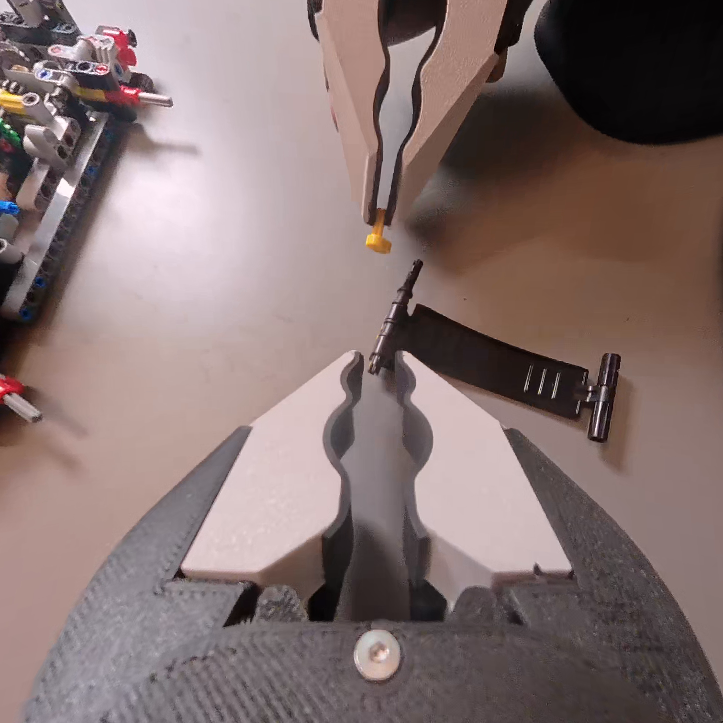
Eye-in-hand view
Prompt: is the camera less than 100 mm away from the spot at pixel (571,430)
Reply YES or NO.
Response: NO

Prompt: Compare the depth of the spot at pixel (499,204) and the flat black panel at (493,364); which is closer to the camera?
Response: the flat black panel at (493,364)

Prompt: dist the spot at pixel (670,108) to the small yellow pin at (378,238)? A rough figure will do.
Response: 194 mm

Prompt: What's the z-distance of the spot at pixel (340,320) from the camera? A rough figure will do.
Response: 184 mm

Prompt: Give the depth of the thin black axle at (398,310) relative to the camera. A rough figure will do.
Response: 168 mm

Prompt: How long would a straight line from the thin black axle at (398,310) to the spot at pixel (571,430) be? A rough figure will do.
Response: 93 mm

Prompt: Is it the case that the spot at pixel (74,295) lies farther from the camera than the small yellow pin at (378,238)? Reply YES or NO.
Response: YES

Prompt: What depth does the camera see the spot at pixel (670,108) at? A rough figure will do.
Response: 215 mm

